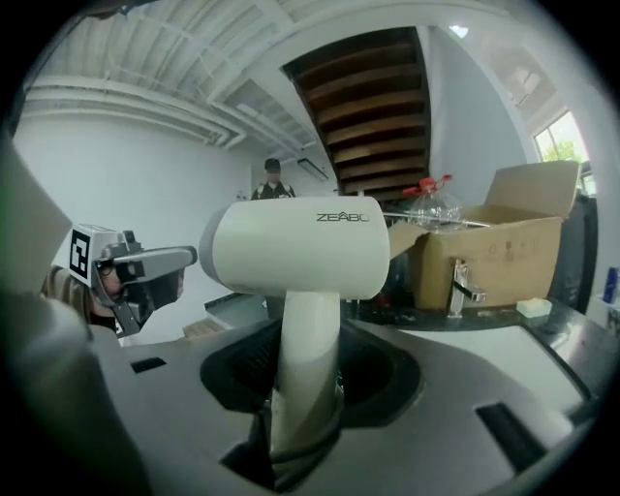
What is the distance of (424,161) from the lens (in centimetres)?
147.9

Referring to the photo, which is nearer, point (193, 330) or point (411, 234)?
point (411, 234)

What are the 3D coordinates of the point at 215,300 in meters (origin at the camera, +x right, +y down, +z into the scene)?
(-1.365, 0.787, 1.820)

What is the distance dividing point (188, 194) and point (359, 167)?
7.978ft

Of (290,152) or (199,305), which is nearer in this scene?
(199,305)

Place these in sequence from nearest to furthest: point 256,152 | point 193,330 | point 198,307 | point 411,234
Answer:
point 411,234 → point 193,330 → point 198,307 → point 256,152

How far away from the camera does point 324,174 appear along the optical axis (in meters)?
3.404

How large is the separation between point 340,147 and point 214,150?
188.6 cm

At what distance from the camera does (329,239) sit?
0.262ft

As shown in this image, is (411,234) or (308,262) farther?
(411,234)

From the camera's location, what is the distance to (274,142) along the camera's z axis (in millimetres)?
2219

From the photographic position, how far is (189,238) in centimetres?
160.7

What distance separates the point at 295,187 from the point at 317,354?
3.496 metres

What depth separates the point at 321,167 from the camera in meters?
3.537

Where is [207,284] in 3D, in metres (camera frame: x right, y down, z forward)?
(-1.414, 0.526, 1.742)

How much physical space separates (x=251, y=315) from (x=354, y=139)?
247.9cm

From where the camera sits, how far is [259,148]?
2465mm

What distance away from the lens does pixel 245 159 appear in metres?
2.267

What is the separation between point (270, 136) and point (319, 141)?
842 millimetres

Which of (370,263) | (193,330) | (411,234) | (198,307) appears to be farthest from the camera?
(198,307)

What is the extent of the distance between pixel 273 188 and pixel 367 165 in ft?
4.516

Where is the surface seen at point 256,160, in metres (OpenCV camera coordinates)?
(-1.032, -1.646, 2.463)

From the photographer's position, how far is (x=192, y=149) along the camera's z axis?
1482mm
